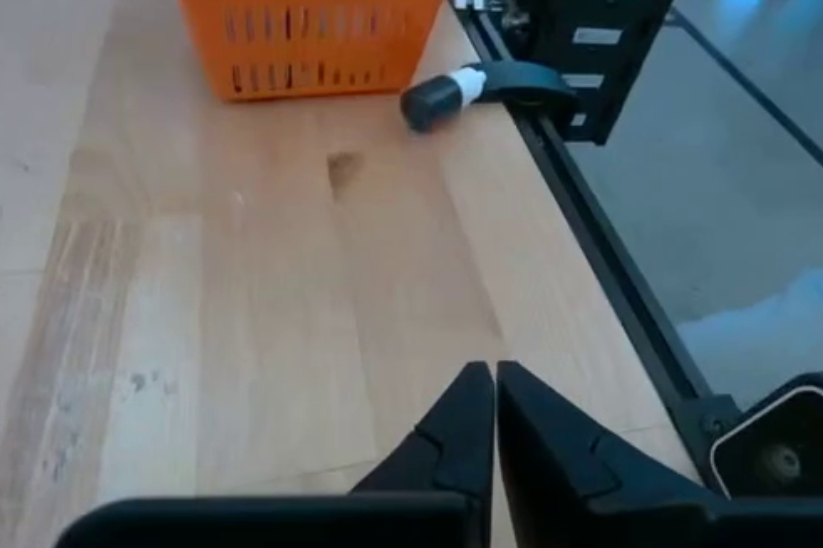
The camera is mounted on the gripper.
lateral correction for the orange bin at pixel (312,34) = Left
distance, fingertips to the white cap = 0.19 m
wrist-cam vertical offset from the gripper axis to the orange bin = Up: 0.08 m
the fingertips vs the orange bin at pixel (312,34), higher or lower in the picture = Lower
